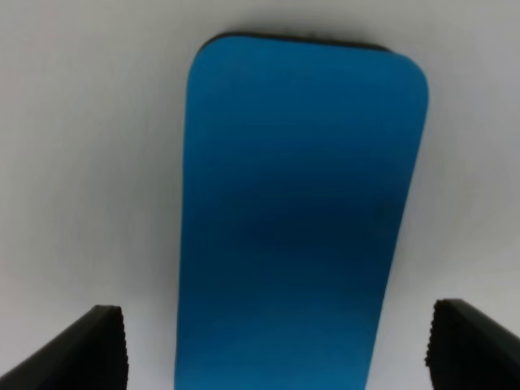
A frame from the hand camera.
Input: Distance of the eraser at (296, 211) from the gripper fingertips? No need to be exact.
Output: 0.03 m
